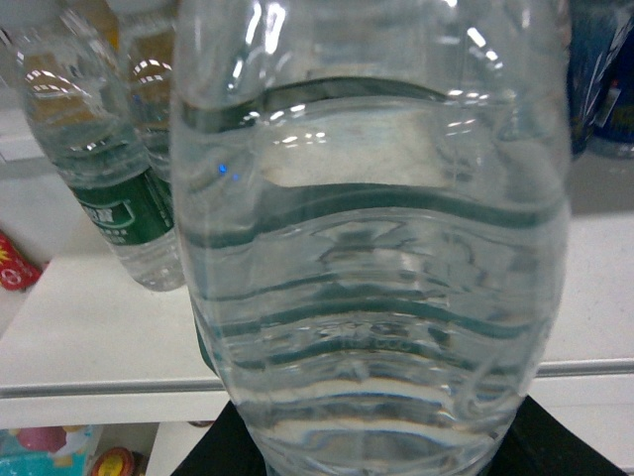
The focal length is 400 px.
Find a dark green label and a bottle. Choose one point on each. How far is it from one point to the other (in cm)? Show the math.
Dark green label: at (131, 212), depth: about 27.7 cm
Bottle: at (73, 99), depth: about 22.8 cm
Gap across the image: about 6.3 cm
Depth gap = 27.7 - 22.8 = 4.9 cm
Straight-line distance = sqrt(gap across the image^2 + depth gap^2) = sqrt(6.3^2 + 4.9^2) = 8.0 cm
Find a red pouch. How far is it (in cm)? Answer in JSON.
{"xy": [18, 273], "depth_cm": 69.5}
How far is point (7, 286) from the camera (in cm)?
70.9
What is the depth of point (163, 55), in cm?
21.7
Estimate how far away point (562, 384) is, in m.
0.263
